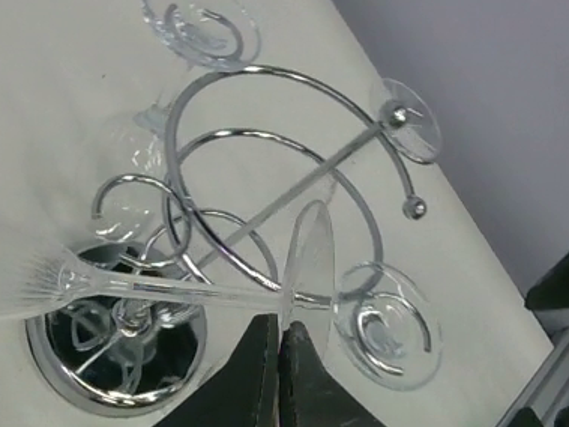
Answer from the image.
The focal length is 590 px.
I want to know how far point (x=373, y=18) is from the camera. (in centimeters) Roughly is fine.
94cm
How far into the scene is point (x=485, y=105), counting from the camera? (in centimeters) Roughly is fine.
86cm
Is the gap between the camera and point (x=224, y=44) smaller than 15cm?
No
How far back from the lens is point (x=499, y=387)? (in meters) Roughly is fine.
0.71m
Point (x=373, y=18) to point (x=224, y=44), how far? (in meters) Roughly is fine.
0.66m
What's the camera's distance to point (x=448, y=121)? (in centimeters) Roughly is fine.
90cm
